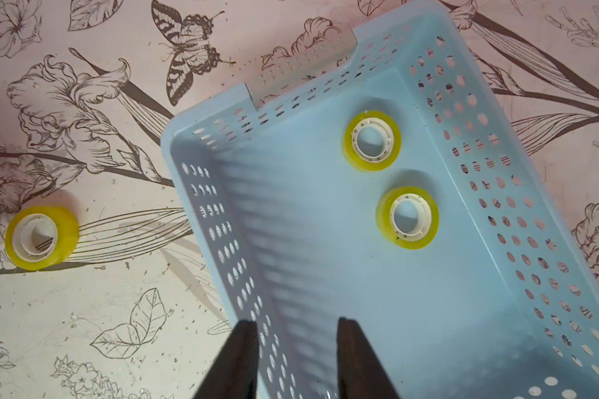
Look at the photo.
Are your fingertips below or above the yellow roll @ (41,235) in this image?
Below

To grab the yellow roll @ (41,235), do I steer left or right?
Left

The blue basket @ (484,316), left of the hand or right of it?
Right

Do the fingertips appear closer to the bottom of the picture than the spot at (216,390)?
No

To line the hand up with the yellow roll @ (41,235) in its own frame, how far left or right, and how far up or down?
Left 22.1 cm, down 8.9 cm

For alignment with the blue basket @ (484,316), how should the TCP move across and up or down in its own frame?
Right 15.9 cm, down 14.8 cm

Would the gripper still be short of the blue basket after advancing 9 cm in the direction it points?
Yes

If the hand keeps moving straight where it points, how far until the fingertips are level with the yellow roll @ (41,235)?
Approx. 15.3 cm

